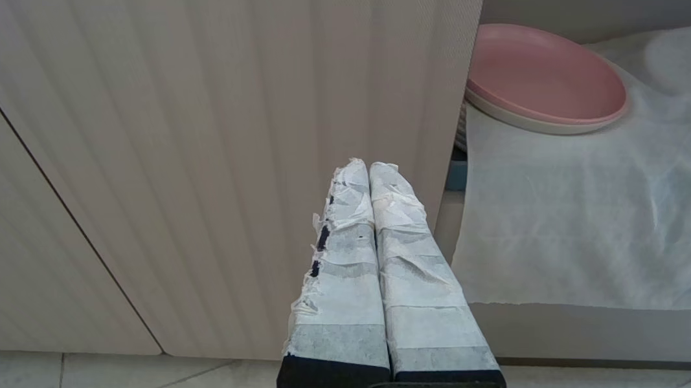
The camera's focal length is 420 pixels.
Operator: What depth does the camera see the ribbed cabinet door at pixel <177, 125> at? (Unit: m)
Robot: Approximately 0.357 m.
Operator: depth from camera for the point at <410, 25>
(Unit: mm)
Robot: Approximately 298 mm.
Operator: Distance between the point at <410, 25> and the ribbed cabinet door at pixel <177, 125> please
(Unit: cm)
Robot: Approximately 20.6 cm.
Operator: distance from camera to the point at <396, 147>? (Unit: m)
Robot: Approximately 0.370 m.
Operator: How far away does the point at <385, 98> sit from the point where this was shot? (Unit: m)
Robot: Approximately 0.337 m.
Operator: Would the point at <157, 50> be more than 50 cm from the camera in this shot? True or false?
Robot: False.
